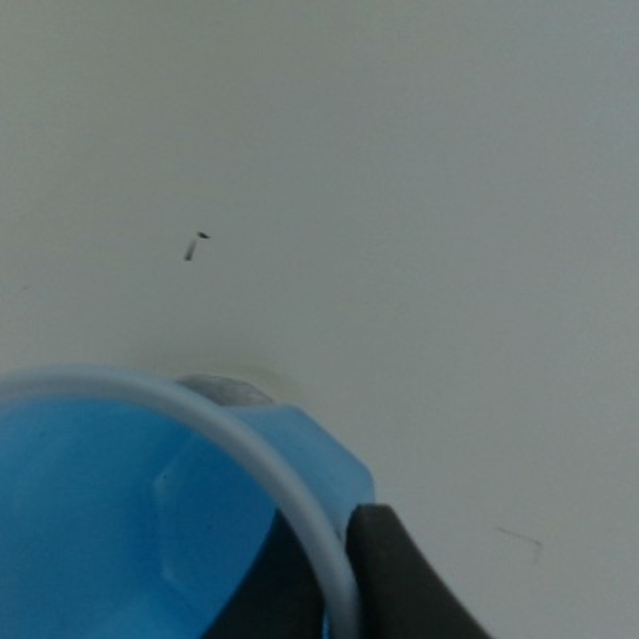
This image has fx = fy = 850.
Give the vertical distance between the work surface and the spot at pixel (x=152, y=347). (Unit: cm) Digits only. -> 0.0
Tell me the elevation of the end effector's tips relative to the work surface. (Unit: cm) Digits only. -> 15.7
